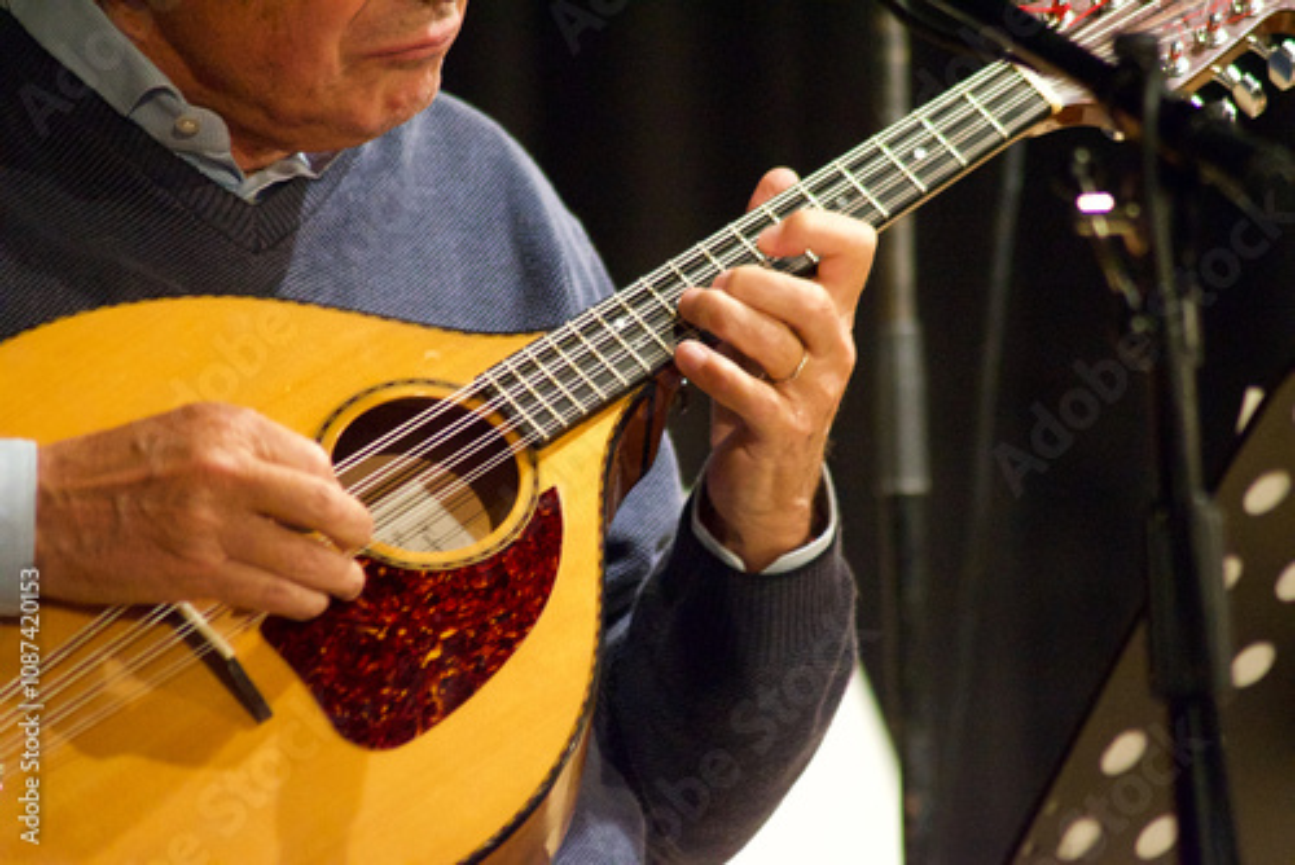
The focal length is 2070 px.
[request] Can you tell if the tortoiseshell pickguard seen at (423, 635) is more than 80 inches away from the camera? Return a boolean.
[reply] false
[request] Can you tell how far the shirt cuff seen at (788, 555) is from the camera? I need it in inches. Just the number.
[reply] 36.1
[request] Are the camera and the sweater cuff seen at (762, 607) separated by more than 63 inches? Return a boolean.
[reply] false
